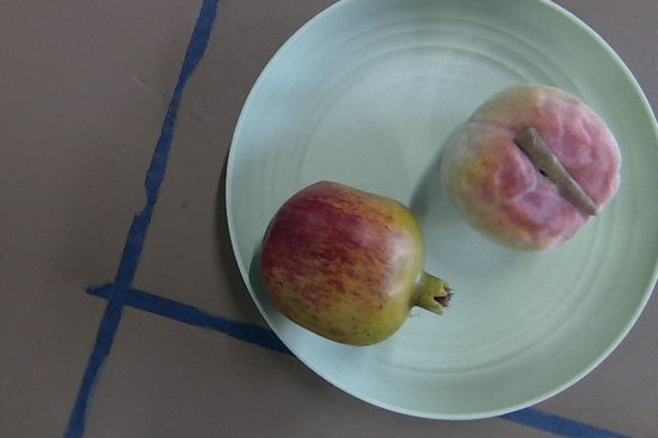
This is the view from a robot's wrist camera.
The range from the camera to the peach located at <530, 169> is 240 mm.
The true width of the peach located at <530, 169> is 73 mm.
Relative to the camera, the ridged green plate sits at a depth of 306 mm.
